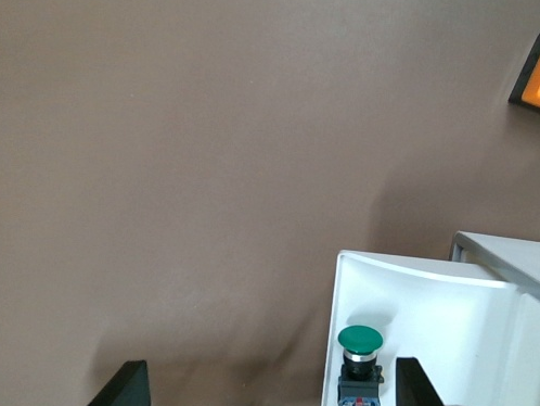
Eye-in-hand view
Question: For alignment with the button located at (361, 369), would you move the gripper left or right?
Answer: right

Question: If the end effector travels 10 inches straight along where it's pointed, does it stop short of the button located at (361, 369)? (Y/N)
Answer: N

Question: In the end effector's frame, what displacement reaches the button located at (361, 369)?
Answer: right: 2.6 inches, down: 3.8 inches and forward: 7.3 inches

